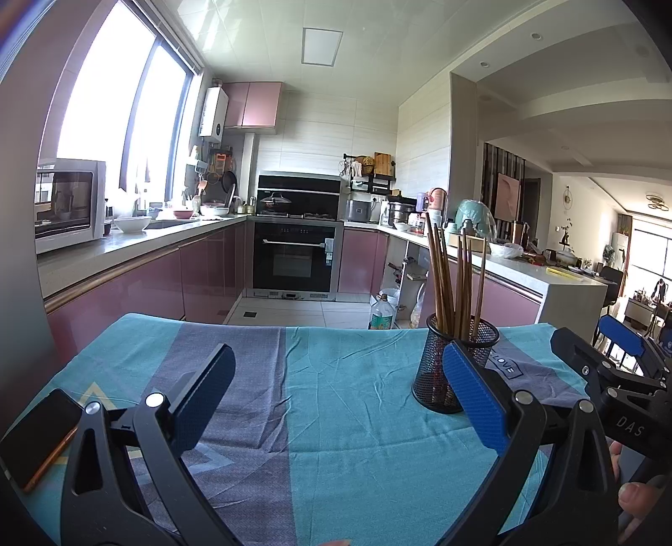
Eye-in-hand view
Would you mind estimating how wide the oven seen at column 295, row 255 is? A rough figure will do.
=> The oven seen at column 295, row 255: about 82 cm.
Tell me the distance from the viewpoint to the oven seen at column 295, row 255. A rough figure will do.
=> About 238 cm from the camera.
